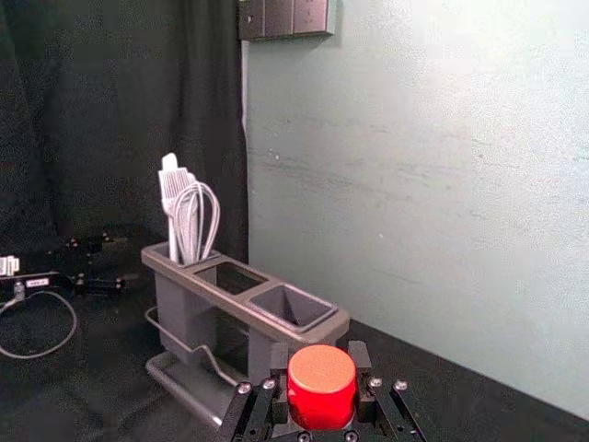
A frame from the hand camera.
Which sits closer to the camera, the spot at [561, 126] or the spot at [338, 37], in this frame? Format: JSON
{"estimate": "spot at [561, 126]"}
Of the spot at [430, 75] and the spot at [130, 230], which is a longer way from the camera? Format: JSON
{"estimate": "spot at [130, 230]"}
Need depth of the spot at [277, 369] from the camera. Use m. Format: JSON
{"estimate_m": 0.143}
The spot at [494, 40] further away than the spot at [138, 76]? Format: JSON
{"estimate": false}
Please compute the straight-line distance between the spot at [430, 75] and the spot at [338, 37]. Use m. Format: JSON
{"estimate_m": 0.231}
